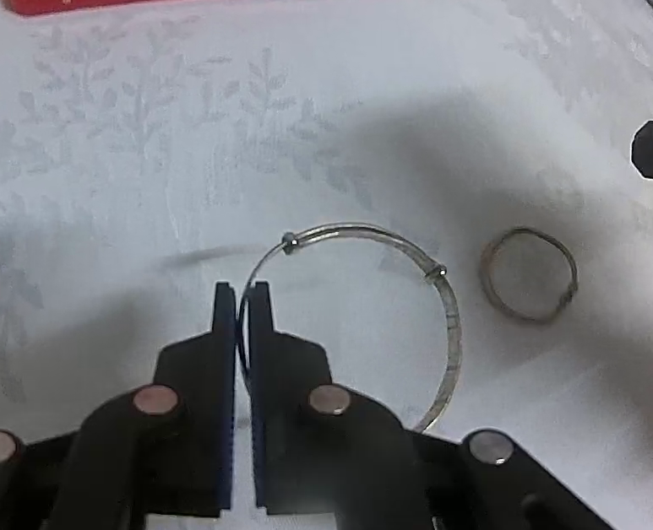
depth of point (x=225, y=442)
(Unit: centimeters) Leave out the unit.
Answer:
7.8
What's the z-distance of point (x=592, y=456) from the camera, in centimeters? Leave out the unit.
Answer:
19.7
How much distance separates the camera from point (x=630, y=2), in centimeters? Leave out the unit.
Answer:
42.5
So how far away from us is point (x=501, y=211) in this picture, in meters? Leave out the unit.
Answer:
0.240
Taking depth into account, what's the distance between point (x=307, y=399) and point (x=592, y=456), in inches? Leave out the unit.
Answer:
7.1
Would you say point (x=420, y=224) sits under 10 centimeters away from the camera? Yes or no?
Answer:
No
